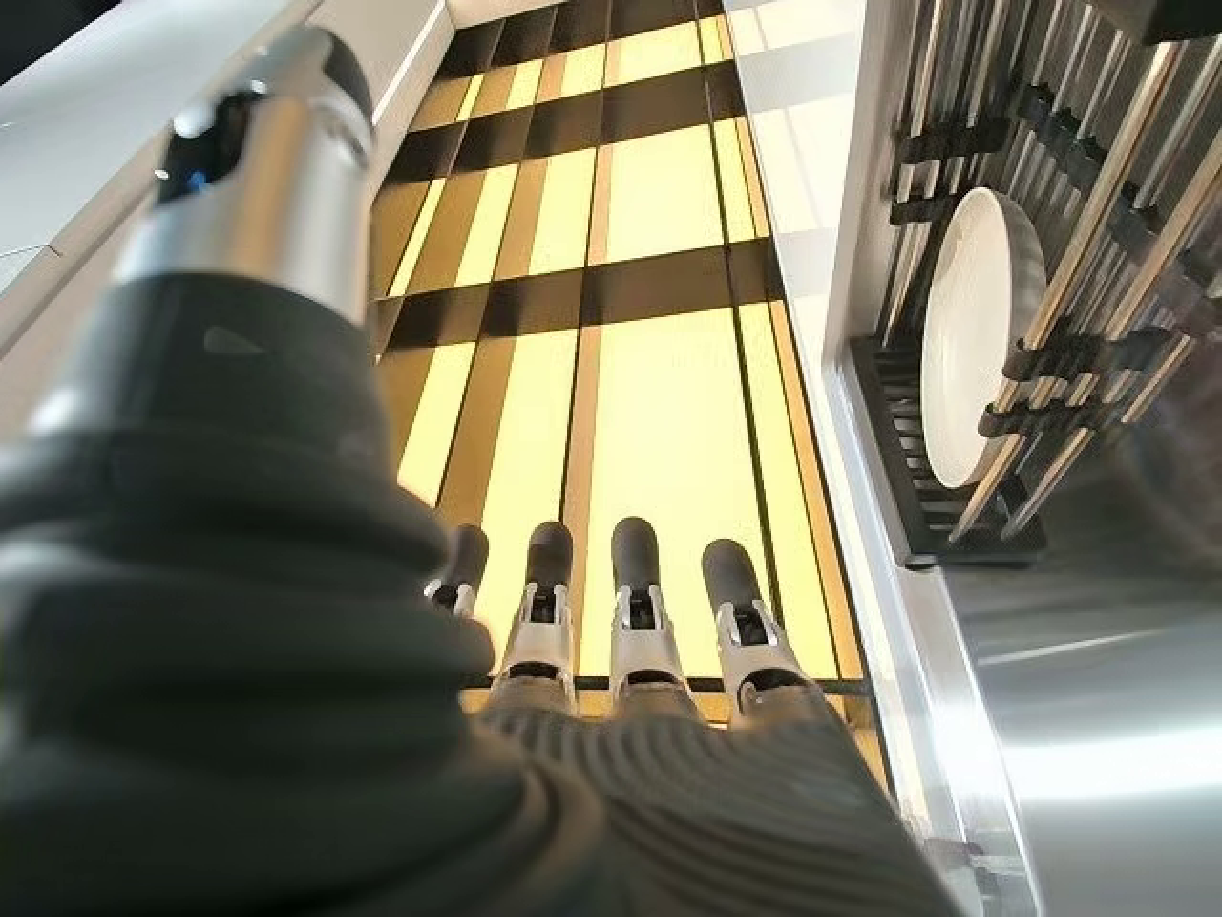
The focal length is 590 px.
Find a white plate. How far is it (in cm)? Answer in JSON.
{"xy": [990, 285], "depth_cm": 38.2}
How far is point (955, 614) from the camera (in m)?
0.412
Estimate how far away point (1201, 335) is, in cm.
25.9
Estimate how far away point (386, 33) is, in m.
1.314
